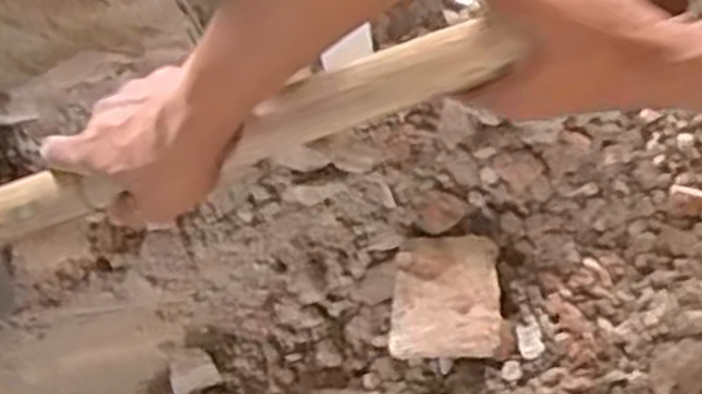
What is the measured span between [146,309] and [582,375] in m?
0.431

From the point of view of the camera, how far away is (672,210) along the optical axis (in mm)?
751

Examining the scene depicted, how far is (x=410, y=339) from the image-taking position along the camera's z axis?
763 millimetres

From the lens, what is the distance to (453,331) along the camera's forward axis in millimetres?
756

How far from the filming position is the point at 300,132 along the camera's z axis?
506 mm

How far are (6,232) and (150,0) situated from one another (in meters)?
0.238

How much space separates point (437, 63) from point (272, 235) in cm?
43.4

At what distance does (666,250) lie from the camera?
750 mm

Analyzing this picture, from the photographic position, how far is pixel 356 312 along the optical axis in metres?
0.876

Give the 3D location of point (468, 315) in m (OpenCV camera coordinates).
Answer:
(0.099, 0.099, 0.758)

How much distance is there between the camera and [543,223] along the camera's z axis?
0.799m

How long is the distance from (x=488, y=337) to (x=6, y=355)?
48.5 centimetres

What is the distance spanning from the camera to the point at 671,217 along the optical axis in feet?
2.466

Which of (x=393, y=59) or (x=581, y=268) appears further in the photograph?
(x=581, y=268)

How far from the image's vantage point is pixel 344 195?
0.846 metres

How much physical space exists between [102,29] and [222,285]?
0.273 m

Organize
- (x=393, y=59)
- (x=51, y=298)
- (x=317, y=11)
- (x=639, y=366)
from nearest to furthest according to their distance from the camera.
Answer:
(x=317, y=11) < (x=393, y=59) < (x=639, y=366) < (x=51, y=298)

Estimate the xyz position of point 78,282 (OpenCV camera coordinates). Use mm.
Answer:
(-269, 84, 915)

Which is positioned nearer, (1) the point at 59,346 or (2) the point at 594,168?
(2) the point at 594,168

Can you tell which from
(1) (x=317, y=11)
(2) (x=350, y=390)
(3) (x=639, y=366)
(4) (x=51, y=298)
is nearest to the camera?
(1) (x=317, y=11)

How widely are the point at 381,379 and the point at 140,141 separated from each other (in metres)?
0.420

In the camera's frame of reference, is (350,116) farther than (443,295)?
No

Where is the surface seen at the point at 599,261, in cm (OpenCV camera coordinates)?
(21.6, 5.6, 77.7)
